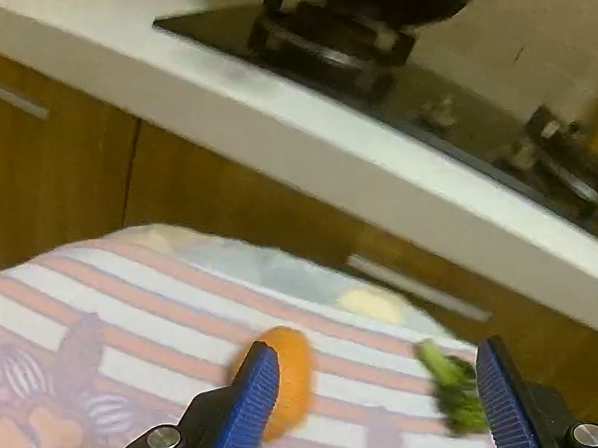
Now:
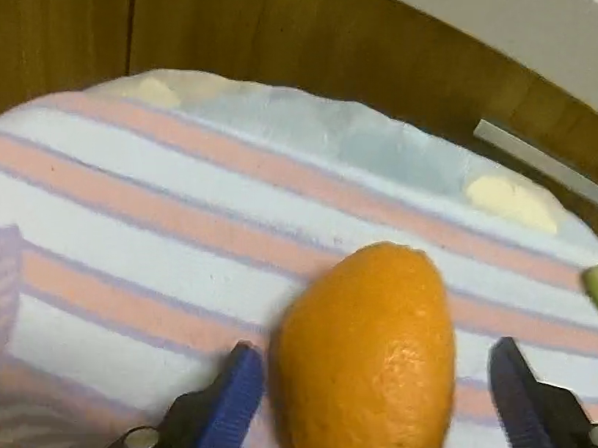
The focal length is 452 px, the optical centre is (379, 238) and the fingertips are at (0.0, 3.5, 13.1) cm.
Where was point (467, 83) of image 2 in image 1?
[341, 232]
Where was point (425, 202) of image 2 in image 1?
[311, 307]
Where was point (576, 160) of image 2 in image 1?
[420, 275]
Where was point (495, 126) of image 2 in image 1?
[361, 258]
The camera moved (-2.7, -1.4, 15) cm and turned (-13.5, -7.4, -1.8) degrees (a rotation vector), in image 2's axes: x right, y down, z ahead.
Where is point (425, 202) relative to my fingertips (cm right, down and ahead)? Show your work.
Match in image 1: (311, 307)
Lens distortion: small
Corrected for the turn = (311, 307) rotated by (13.5, 7.4, 1.8) degrees = (370, 198)
Disparity in x = 370 - 425 = -55 px
Pixels from centre = 370 - 379 = -9 px
Depth = (focal length × move right - pixels from centre × move ahead) / disparity = (452 × (-2.7) - (-9) × 15) / (-55) = (-1220.4 - (-135)) / (-55) = -1085.4 / (-55) = 19.7 cm
Right of the camera = (x - centre x) × depth / focal length = (425 - 379) × 19.7 / 452 = 2.0 cm
Down from the camera = (y - centre y) × depth / focal length = (202 - 238) × 19.7 / 452 = -1.6 cm
From the fingertips = (right, down, depth) - fingertips = (2.0, -1.6, 19.7) - (0.0, 3.5, 13.1) = (2.0, -5.1, 6.6) cm
Between the fingers? no
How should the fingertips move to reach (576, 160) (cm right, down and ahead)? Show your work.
Match in image 1: (420, 275)
Lens distortion: too large to triangulate
Depth by eye ≈ 24.3 cm
Right of the camera ≈ 11.5 cm
Down from the camera ≈ -4.5 cm
From the fingertips = (right, down, depth) - fingertips = (11.5, -4.5, 24.3) - (0.0, 3.5, 13.1) = (11.5, -8.0, 11.2) cm
Between the fingers? no
